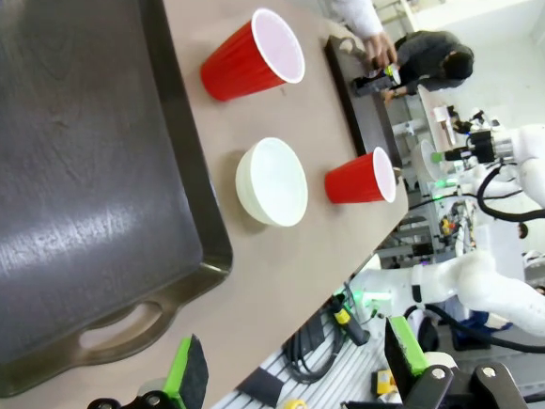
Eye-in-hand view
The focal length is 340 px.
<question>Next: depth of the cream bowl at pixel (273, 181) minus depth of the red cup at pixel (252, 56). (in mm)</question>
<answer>84</answer>
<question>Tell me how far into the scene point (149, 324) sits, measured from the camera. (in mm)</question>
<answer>291</answer>
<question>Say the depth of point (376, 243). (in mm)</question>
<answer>748</answer>
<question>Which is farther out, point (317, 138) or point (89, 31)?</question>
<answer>point (317, 138)</answer>
